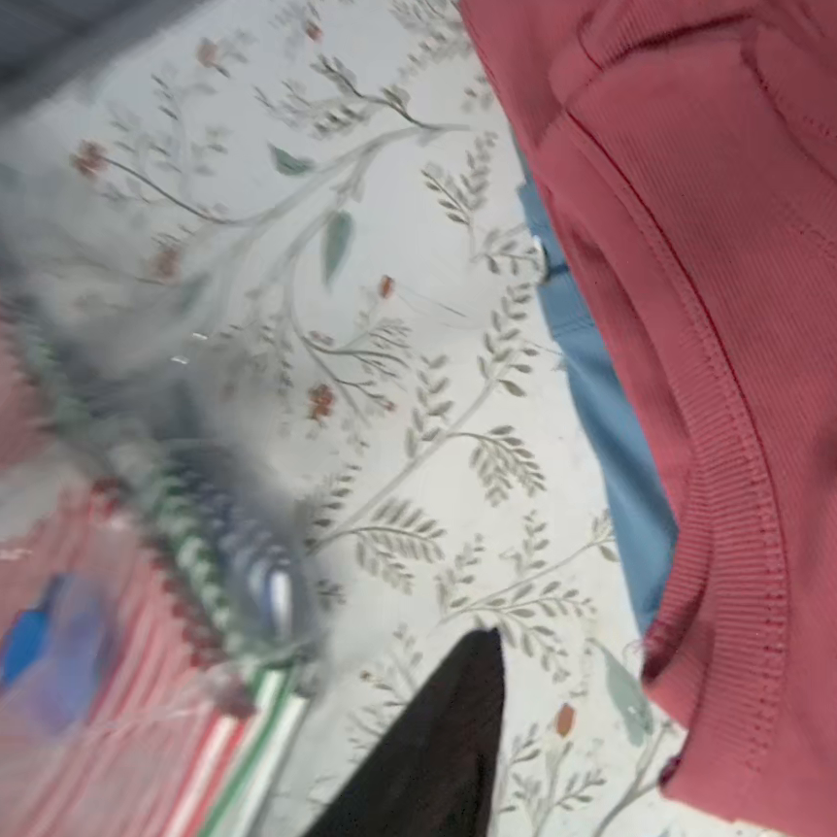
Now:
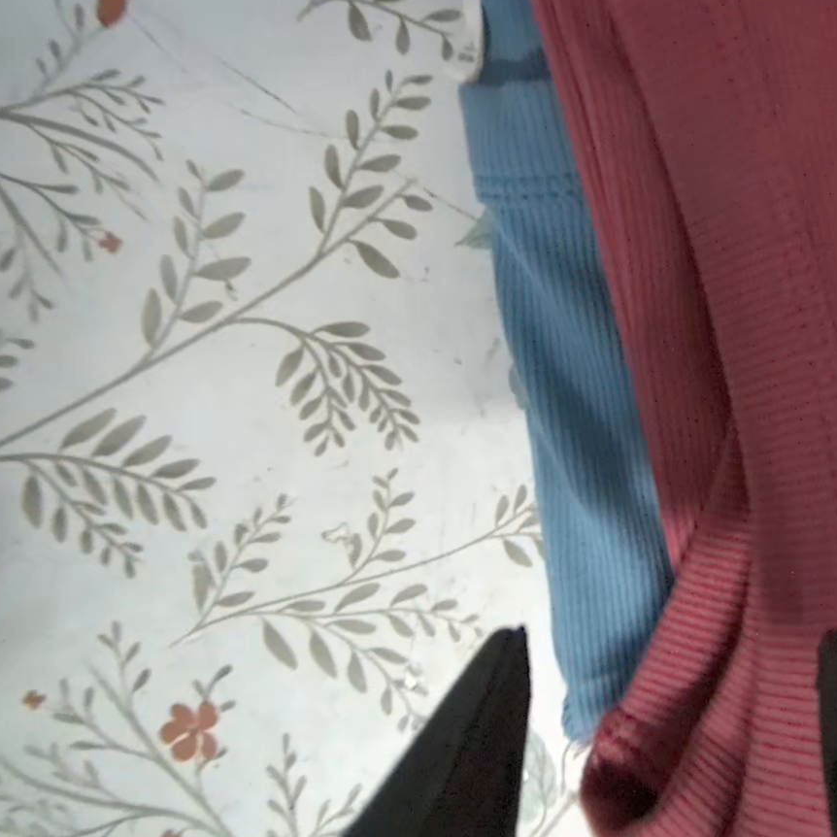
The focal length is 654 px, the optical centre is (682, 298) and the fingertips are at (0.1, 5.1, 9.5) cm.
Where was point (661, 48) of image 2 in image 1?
[614, 241]
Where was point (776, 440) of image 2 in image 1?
[707, 434]
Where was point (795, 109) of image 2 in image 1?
[687, 253]
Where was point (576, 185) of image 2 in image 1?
[591, 320]
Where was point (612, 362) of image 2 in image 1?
[632, 417]
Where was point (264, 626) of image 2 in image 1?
[475, 618]
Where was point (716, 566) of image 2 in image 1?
[696, 524]
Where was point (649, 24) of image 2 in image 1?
[605, 232]
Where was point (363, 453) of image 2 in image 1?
[517, 502]
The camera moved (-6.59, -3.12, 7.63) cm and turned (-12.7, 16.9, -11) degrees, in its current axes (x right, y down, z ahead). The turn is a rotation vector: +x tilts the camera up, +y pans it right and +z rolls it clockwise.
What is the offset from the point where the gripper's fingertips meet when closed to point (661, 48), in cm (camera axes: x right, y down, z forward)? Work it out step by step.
In image 1: (614, 241)
Lens distortion: small
Without the rotation = (614, 241) rotated by (12.7, -16.9, 11) degrees = (428, 45)
Shift in x = 428 - 661 = -233 px
Pixels from centre = 428 - 682 = -254 px
Depth = (focal length * move right - pixels from centre * move ahead) / shift = (654 * (-6.59) - (-254) * 7.63) / (-233) = (-4309.86 - (-1938.02)) / (-233) = -2371.84 / (-233) = 10.2 cm
Right of the camera ~ -0.3 cm
Down from the camera ~ -3.6 cm
Offset = (right, down, depth) - fingertips = (-0.3, -3.6, 10.2) - (0.1, 5.1, 9.5) = (-0.4, -8.7, 0.7) cm
Would the fingertips close on that exact spot? no
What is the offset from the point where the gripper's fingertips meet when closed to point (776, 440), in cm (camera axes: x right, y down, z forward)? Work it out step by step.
In image 1: (707, 434)
Lens distortion: small
Without the rotation = (707, 434) rotated by (12.7, -16.9, 11) degrees = (499, 273)
Shift in x = 499 - 776 = -277 px
Pixels from centre = 499 - 682 = -183 px
Depth = (focal length * move right - pixels from centre * move ahead) / shift = (654 * (-6.59) - (-183) * 7.63) / (-277) = (-4309.86 - (-1396.29)) / (-277) = -2913.57 / (-277) = 10.5 cm
Right of the camera ~ 1.5 cm
Down from the camera ~ 2.1 cm
Offset = (right, down, depth) - fingertips = (1.5, 2.1, 10.5) - (0.1, 5.1, 9.5) = (1.4, -3.0, 1.0) cm
Would the fingertips close on that exact spot? no
